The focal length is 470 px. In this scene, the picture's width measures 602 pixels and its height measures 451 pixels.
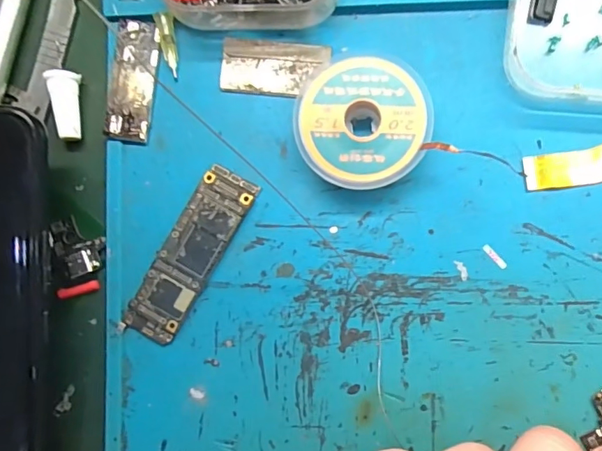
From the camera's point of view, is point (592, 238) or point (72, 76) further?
point (72, 76)

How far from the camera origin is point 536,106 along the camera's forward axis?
0.530 ft

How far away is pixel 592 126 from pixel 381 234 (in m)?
0.08

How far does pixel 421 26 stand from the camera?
0.17 meters

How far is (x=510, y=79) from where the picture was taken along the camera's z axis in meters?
0.16

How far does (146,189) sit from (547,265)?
0.14m

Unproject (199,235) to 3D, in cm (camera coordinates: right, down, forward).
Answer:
(-3.5, 0.4, 16.7)

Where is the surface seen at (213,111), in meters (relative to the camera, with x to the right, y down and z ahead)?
(-0.031, -0.040, 0.176)

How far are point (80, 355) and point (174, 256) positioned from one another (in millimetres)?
51

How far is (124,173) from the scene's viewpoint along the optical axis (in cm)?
17.5

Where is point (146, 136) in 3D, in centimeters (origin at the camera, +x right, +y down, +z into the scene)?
(-5.4, -3.1, 17.7)

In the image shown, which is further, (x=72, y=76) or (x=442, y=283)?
(x=72, y=76)

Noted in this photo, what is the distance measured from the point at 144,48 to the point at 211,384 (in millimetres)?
123

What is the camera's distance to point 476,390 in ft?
0.50

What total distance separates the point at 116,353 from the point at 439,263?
0.388 ft

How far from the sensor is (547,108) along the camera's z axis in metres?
0.16

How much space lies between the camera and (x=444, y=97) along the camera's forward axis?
0.17m

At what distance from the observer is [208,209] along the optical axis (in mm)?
167

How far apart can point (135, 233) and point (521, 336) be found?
0.464 ft

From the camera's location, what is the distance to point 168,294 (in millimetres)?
165
